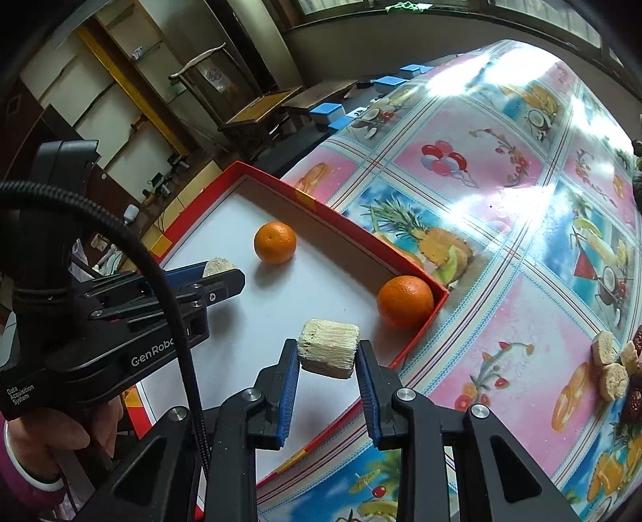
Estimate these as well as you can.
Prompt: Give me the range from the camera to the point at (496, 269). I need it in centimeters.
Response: 15.1

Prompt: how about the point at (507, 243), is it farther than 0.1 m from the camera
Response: Yep.

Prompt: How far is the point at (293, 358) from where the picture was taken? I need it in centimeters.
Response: 10.7

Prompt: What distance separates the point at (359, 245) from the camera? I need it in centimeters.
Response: 18.5

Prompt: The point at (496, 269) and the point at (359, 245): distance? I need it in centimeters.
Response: 10.9

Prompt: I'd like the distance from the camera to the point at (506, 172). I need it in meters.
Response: 0.172

